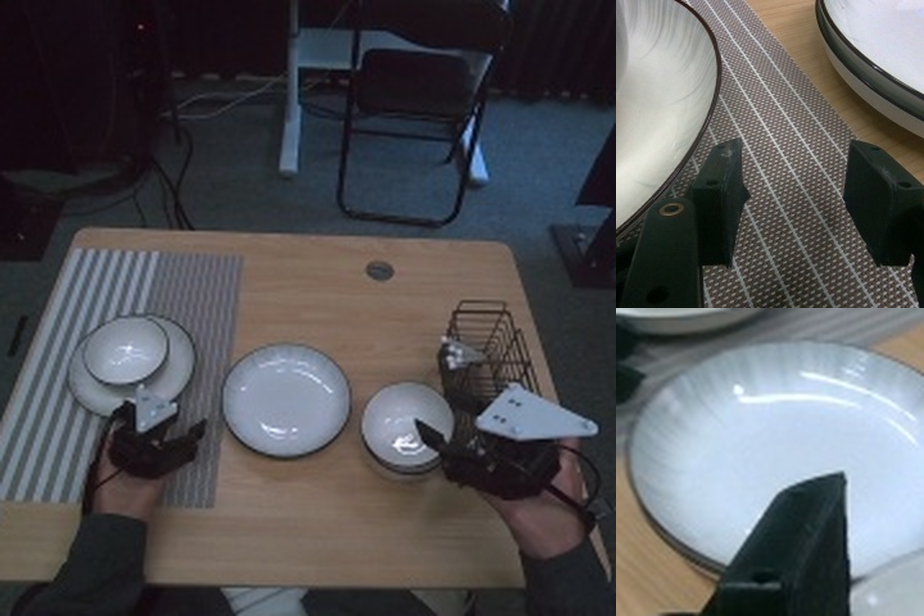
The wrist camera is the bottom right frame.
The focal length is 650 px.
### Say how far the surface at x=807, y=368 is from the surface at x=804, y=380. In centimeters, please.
roughly 0.7 centimeters

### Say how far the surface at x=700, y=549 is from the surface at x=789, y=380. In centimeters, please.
roughly 13.8 centimeters

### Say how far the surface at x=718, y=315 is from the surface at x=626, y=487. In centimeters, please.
roughly 13.5 centimeters

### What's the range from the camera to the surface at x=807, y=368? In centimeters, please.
roughly 40.1 centimeters

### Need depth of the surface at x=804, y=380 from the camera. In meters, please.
roughly 0.401 meters

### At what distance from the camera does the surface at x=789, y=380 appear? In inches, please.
roughly 15.8 inches

